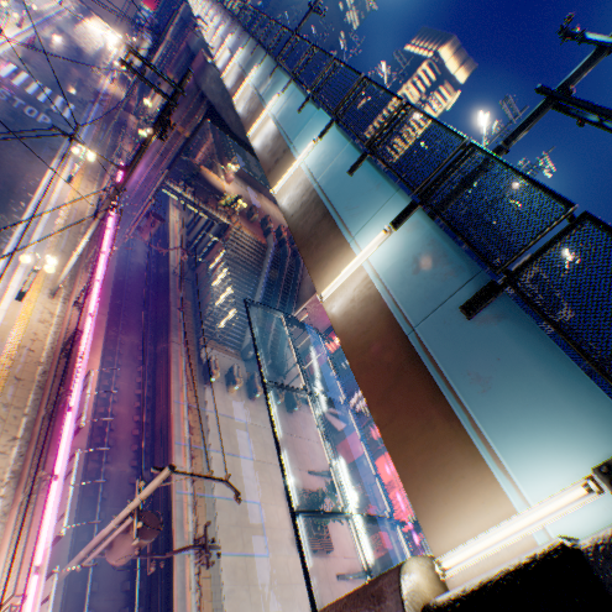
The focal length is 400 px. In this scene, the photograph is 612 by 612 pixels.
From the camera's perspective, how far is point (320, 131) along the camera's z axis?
441 inches

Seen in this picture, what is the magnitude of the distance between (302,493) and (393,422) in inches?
894

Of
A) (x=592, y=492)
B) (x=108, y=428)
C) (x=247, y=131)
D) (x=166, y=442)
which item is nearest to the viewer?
(x=592, y=492)

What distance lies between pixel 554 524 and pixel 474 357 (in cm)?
203

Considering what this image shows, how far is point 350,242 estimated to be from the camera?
811cm

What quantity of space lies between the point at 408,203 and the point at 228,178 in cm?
3946

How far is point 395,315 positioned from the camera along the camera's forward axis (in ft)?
21.0

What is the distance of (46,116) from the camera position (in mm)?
27028

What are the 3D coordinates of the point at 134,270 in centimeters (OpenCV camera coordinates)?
(-1443, -292, 3408)

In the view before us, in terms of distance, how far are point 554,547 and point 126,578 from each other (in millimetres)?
19757

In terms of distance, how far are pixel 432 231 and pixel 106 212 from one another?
12.2 m

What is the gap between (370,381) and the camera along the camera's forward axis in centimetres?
619

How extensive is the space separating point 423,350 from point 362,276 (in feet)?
7.17

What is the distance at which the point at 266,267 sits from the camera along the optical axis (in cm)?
3677

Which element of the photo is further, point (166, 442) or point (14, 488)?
point (166, 442)

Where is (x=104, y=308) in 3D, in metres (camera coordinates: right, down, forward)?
(-13.25, 0.24, 26.52)

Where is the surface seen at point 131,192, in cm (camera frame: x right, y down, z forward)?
(-1218, -788, 2881)

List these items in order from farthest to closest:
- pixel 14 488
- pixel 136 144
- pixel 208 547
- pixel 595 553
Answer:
pixel 136 144 > pixel 208 547 > pixel 14 488 > pixel 595 553

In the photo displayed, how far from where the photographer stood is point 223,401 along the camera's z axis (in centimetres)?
2775

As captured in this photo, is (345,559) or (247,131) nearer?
(247,131)

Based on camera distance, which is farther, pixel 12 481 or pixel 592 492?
pixel 12 481

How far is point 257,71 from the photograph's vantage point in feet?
60.7

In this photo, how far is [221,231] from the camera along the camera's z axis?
36.6 meters
